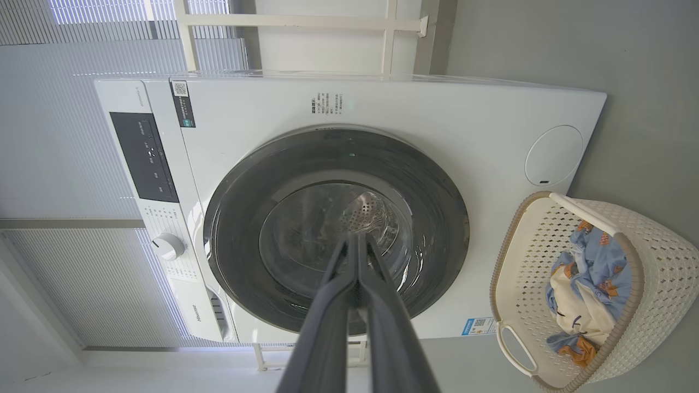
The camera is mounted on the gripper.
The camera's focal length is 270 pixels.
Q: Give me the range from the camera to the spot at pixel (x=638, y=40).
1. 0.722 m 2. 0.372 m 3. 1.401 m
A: 2. 0.372 m
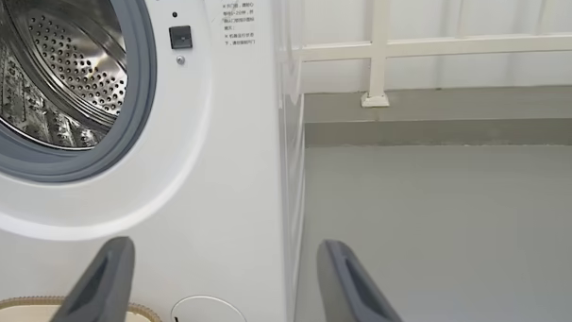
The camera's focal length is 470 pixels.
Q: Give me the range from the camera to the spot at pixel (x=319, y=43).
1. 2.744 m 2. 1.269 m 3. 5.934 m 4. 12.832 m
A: 2. 1.269 m
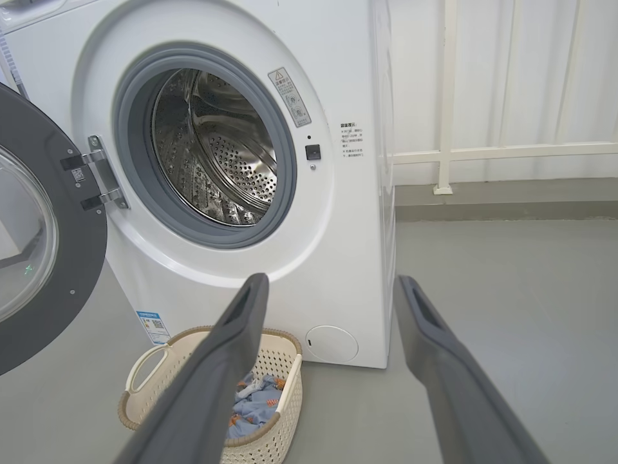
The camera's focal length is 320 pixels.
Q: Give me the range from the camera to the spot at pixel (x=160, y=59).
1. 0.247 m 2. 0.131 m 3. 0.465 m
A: 3. 0.465 m
